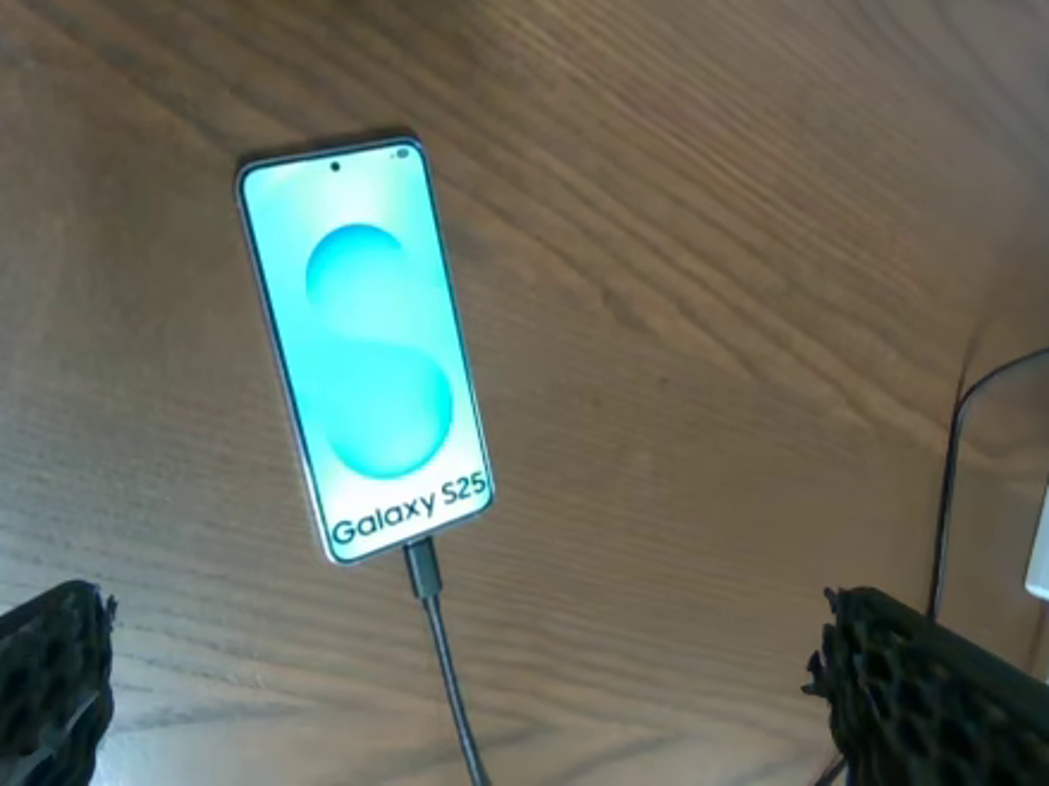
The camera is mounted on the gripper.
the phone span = 14.7 cm
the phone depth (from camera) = 27.4 cm
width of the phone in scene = 7.0 cm
